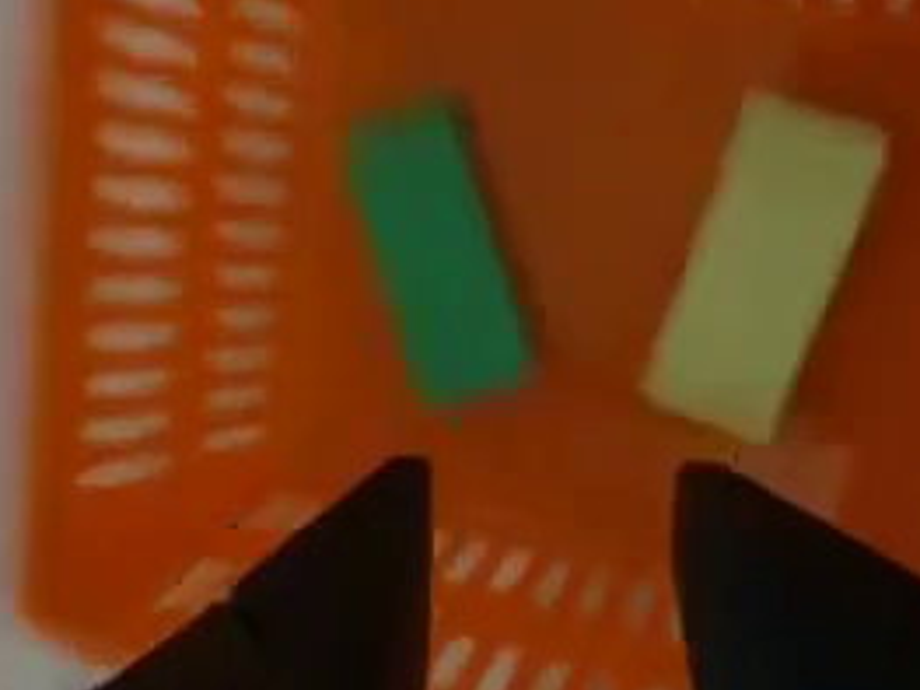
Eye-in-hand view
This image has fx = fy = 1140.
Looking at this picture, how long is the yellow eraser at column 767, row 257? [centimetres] 4.9 cm.
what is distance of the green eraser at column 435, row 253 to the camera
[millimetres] 179 mm.
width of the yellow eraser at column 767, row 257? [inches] 0.8 in.
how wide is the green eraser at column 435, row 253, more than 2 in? Nope.
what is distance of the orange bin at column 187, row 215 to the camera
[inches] 6.8 in.
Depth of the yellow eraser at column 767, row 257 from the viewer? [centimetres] 16.6 cm.
